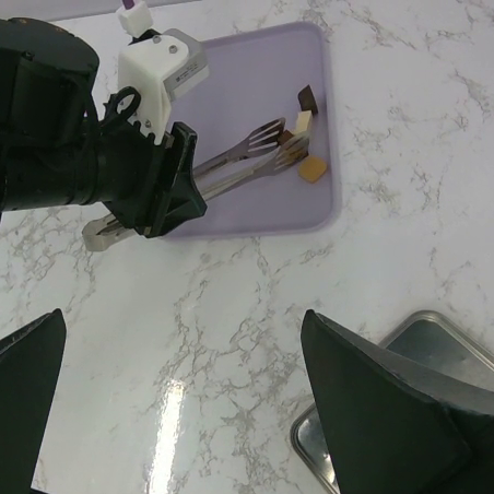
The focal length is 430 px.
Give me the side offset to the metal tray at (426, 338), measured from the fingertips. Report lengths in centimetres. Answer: right by 22.5 cm
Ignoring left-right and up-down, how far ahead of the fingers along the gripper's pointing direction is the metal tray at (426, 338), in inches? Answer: 4.7 in
